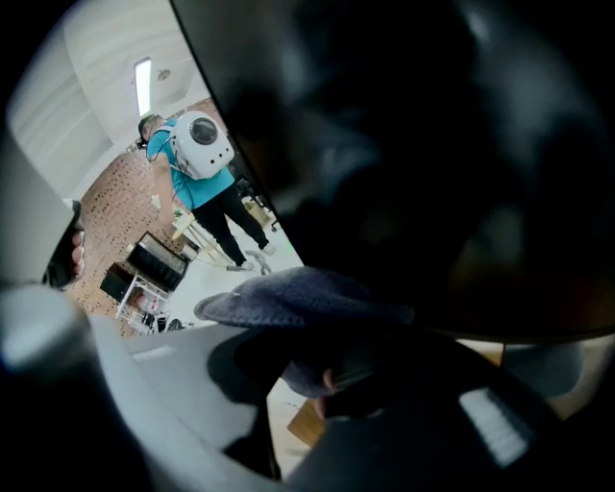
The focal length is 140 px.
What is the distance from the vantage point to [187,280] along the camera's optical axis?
2045mm

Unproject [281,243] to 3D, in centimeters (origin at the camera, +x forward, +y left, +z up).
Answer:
(157.5, 31.6, -4.3)

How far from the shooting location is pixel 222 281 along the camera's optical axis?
161.6 cm

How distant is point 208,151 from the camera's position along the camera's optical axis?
687mm

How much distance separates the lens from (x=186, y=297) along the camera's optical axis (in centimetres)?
171.8

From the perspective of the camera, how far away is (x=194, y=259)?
8.049 feet

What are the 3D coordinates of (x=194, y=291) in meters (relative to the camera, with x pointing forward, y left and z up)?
(1.733, 1.691, -0.765)

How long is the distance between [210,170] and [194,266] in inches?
91.53

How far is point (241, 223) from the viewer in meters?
1.26

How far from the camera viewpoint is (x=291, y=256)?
1388mm

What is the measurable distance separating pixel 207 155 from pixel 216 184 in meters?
0.26

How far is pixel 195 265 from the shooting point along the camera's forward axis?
7.456ft

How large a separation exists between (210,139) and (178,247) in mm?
2815
